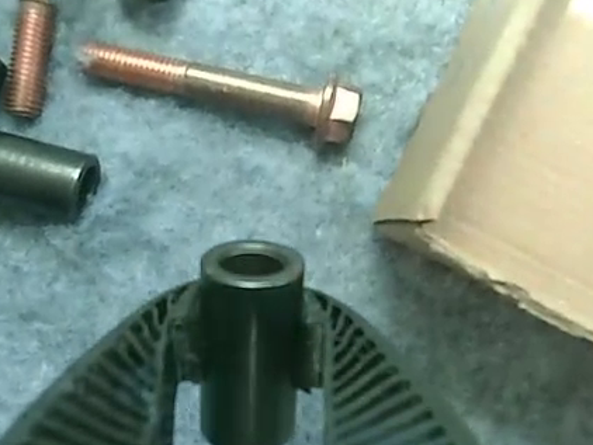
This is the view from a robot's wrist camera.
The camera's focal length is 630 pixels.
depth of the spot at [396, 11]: 17.2 centimetres.
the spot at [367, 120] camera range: 17.1 centimetres.
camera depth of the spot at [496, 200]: 17.0 centimetres.
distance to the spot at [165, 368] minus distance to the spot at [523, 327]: -7.0 centimetres.
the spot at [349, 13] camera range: 17.1 centimetres.
